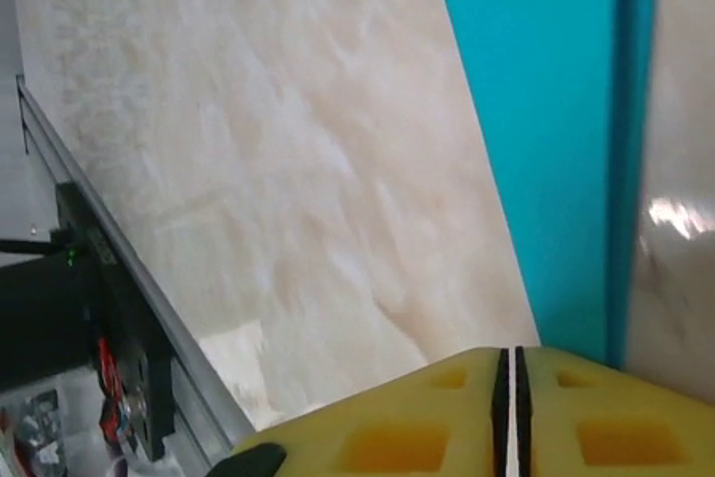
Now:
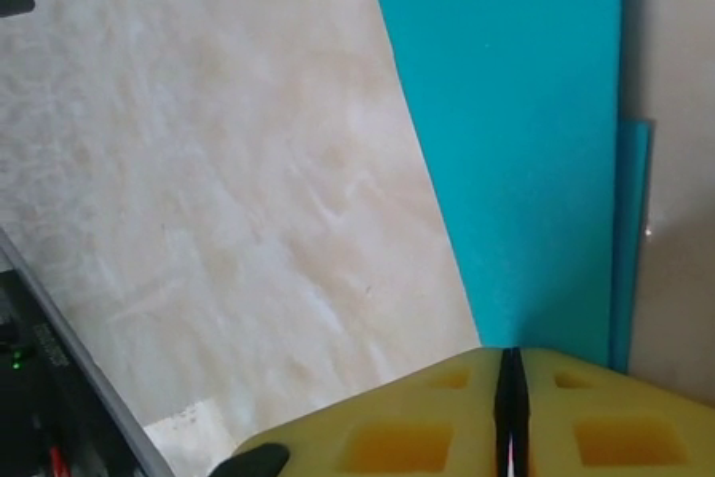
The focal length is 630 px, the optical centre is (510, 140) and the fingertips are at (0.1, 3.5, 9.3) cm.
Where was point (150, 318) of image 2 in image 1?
[192, 231]
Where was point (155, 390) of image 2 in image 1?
[198, 295]
